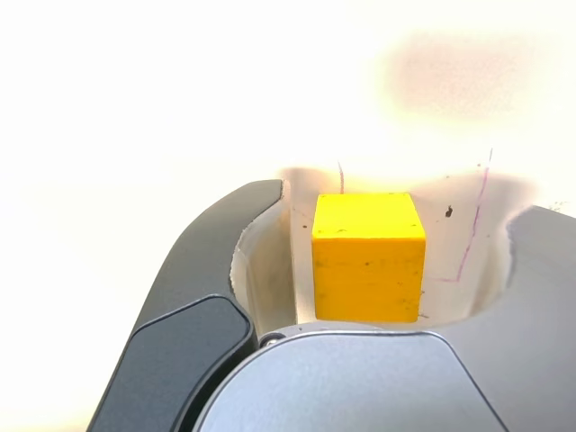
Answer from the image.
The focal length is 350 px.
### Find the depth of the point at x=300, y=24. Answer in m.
0.121

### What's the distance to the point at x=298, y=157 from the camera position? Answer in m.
0.141

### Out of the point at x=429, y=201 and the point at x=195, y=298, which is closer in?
point at x=195, y=298

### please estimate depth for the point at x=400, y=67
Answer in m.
0.122

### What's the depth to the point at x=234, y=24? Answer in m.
0.124

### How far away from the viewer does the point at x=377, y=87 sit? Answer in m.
0.126

